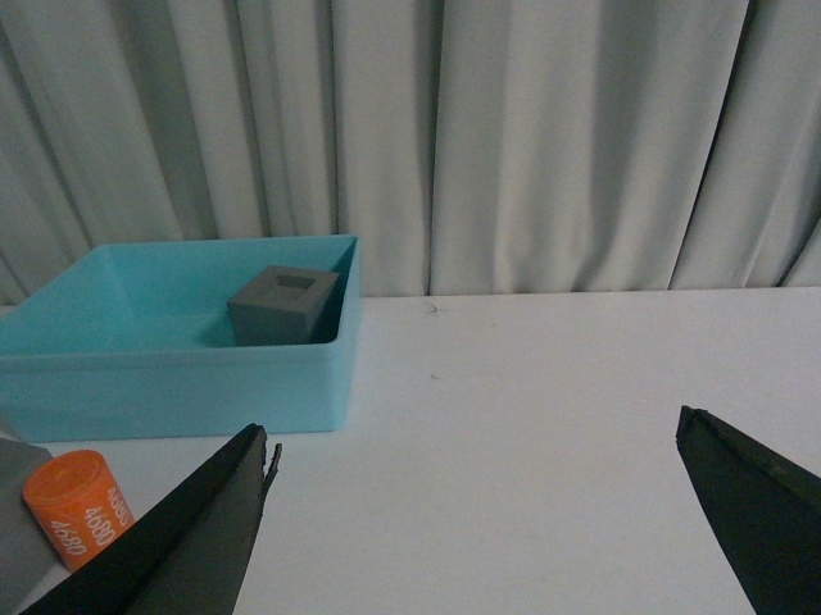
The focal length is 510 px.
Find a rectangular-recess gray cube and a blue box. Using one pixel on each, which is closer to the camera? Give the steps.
Rectangular-recess gray cube: at (277, 308), depth ≈ 49.9 cm
Blue box: at (123, 320), depth ≈ 63.5 cm
Comparison: 49.9 < 63.5
Closer to the camera: rectangular-recess gray cube
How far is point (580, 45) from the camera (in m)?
0.534
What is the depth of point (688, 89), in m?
0.544
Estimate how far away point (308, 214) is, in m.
0.616
